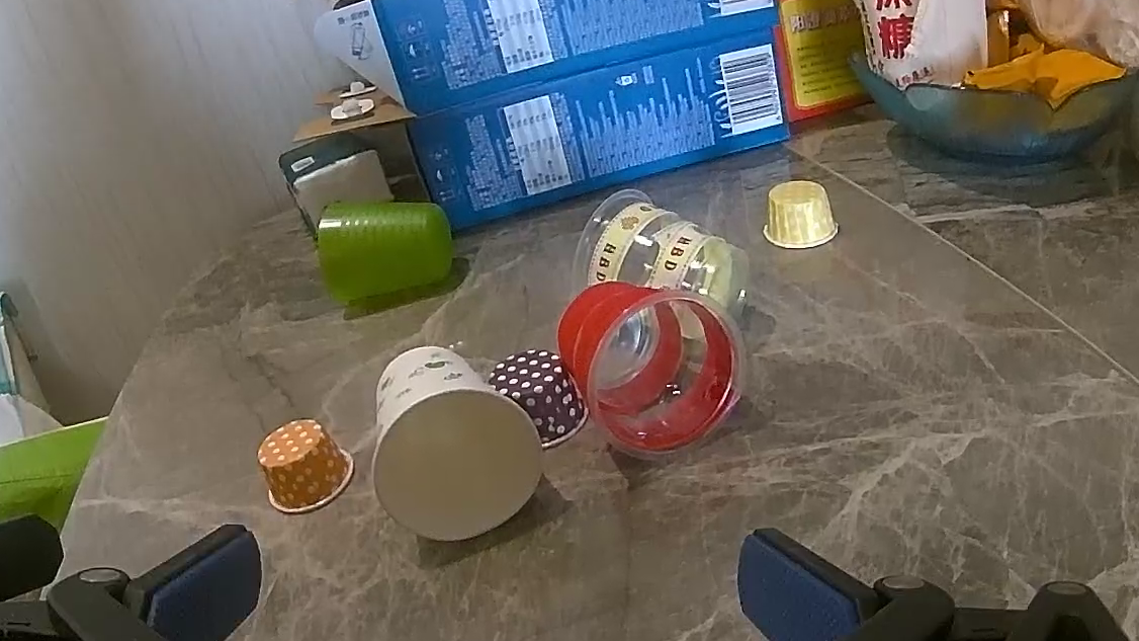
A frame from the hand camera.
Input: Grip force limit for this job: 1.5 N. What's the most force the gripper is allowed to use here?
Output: 1.5 N
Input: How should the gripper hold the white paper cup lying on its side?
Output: Gently, so it isn't crushed
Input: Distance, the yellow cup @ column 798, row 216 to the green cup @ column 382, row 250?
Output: 277mm
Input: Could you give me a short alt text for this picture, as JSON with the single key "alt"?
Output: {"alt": "Assorted cups and small baking cups scattered on a marbled surface in front of a robot gripper"}
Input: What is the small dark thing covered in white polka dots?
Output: A paper baking cup
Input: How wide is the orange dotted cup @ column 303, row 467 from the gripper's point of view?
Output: 44mm
